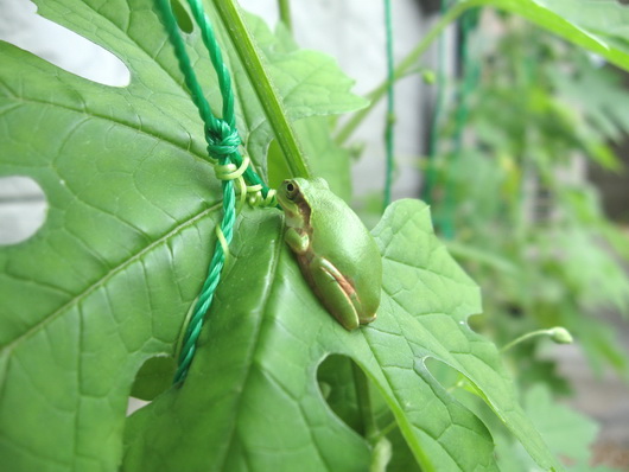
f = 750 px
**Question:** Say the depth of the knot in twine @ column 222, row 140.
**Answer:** About 0.150 m.

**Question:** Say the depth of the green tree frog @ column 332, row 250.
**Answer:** About 0.152 m.

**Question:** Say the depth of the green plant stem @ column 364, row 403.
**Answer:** About 0.173 m.

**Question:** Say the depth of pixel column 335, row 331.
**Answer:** About 0.150 m.

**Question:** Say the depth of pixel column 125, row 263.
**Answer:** About 0.142 m.

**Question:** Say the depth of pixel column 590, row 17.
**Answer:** About 0.229 m.

